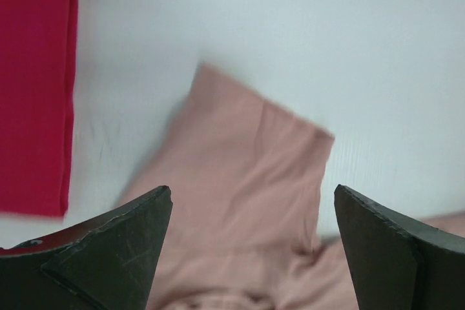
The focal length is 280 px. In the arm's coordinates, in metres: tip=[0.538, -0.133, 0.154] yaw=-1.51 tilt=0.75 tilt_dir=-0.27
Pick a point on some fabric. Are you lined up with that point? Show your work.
Fabric: pixel (28, 28)
Going straight down, the gripper lands at: (217, 151)
Offset right in the picture ≈ -0.140 m
Offset up in the picture ≈ 0.101 m
Picture right, in the arm's axes = (cos(yaw), sin(yaw)) = (cos(-1.51), sin(-1.51)) = (0.061, -0.998)
Picture up, in the arm's axes = (-sin(yaw), cos(yaw)) = (0.998, 0.061)
Move = offset right × picture right + offset up × picture up = -0.140 × (0.061, -0.998) + 0.101 × (0.998, 0.061) = (0.092, 0.146) m
New position = tip + move = (0.538, -0.133) + (0.092, 0.146) = (0.630, 0.013) m
Length of the move = √(0.092² + 0.146²) = 0.173 m
Lined up (within 0.02 m)? 0.173 ≥ 0.02, so no
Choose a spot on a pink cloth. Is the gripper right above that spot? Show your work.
Pink cloth: pixel (238, 163)
Going straight down, the gripper lands at: (217, 151)
Offset right in the picture ≈ 0.021 m
Offset up in the picture ≈ -0.013 m
Picture right, in the arm's axes = (cos(yaw), sin(yaw)) = (cos(-1.51), sin(-1.51)) = (0.061, -0.998)
Picture up, in the arm's axes = (-sin(yaw), cos(yaw)) = (0.998, 0.061)
Move = offset right × picture right + offset up × picture up = 0.021 × (0.061, -0.998) + (-0.013) × (0.998, 0.061) = (-0.012, -0.022) m
New position = tip + move = (0.538, -0.133) + (-0.012, -0.022) = (0.526, -0.155) m
Length of the move = √((-0.012)² + (-0.022)²) = 0.025 m
Lined up (within 0.02 m)? 0.025 ≥ 0.02, so no
